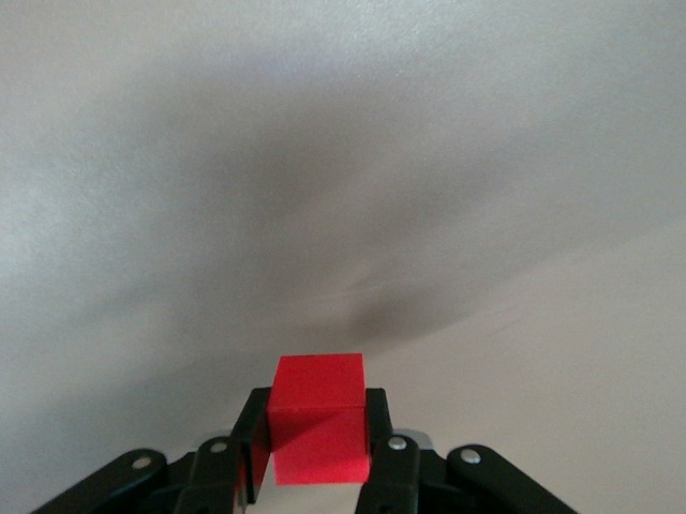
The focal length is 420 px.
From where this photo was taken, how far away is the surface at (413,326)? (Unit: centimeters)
21.7 centimeters
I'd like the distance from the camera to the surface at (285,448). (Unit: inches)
5.7 inches
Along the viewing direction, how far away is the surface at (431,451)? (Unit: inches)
4.8 inches
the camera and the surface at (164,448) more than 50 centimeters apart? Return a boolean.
false
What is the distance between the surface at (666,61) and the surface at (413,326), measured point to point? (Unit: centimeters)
15.9 centimeters
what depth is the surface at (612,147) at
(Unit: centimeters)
18.4 centimeters
